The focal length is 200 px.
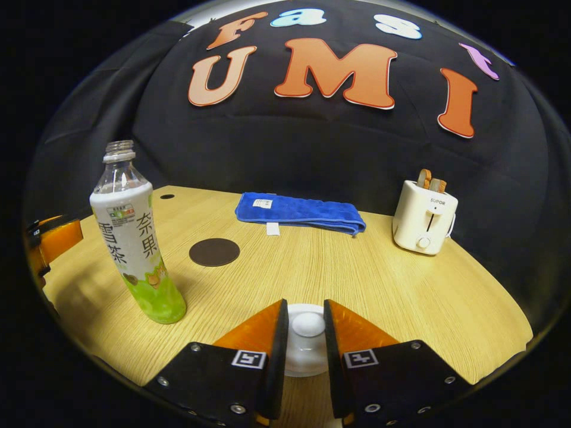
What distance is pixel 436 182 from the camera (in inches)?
15.30

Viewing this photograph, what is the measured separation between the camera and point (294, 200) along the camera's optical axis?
1.863 feet

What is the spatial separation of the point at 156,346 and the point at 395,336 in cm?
26.0

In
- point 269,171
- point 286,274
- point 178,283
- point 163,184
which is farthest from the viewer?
point 163,184

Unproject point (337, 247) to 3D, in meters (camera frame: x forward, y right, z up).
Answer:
(0.371, 0.103, -0.073)

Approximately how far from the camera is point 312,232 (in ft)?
1.418

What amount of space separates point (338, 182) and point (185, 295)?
20.46 inches

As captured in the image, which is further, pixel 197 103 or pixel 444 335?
pixel 197 103

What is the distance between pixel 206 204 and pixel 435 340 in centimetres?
63.4

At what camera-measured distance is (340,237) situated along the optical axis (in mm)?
419

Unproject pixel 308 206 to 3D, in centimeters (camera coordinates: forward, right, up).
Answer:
(51.9, 6.1, 2.4)

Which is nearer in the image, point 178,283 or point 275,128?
point 178,283

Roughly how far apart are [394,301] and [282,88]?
0.632m

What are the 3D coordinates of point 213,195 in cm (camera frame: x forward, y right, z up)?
(66.3, -25.4, 8.0)

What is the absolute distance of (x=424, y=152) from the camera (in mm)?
446

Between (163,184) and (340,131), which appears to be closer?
(340,131)

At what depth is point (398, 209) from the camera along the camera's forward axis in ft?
1.515

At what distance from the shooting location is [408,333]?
15.3 cm

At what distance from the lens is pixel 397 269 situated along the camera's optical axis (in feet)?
0.980

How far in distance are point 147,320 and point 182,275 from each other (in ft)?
0.333

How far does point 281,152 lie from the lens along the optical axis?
574 mm

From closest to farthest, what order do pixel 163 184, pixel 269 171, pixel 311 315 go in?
pixel 311 315 < pixel 269 171 < pixel 163 184
